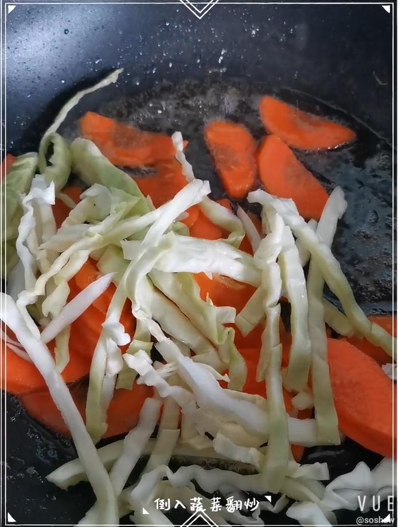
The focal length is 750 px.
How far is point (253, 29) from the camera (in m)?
0.294
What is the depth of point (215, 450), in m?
0.239
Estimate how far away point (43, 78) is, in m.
0.290
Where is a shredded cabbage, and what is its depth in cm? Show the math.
Pixel: (318, 324)
Opposite edges: (323, 441), (336, 187)
Size in pixels = √((336 - 323)² + (441 - 187)²) = 254 px
Physical size ≈ 8.7 cm
Distance from the camera = focal length · physical size / size in pixels = 750 · 8.7 / 254 = 25.7 cm
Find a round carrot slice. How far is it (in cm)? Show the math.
Pixel: (116, 410)
Opposite edges: (25, 409), (141, 406)
Size in pixels = √((141 - 25)² + (409 - 406)²) = 116 px
Physical size ≈ 3.9 cm
Distance from the camera = focal length · physical size / size in pixels = 750 · 3.9 / 116 = 25.2 cm
